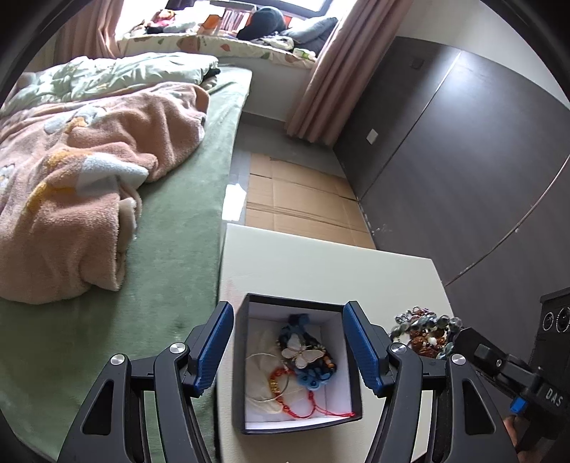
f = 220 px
1. Please report the distance between the lens and the dark wardrobe at (463,160). In metres, please.
Approx. 0.605 m
2. Does the white table at (303,264) appear closer to the camera than the spot at pixel (218,270) in this picture? (Y/N)
N
3. depth from camera for the spot at pixel (226,236)
In metres, please.
Approx. 0.274 m
4. Give me the range from the camera to the spot at pixel (336,293). In metres, please.
Approx. 0.284 m
5. How much distance separates the camera from the spot at pixel (112,263)? In metres, please.
Approx. 0.160 m
6. Where along the depth axis is the spot at pixel (352,154), counting from the camera? In metres, please.
Approx. 1.400 m
7. From where this photo was taken, how far away is the spot at pixel (157,311)? In metres, please.
Approx. 0.187 m
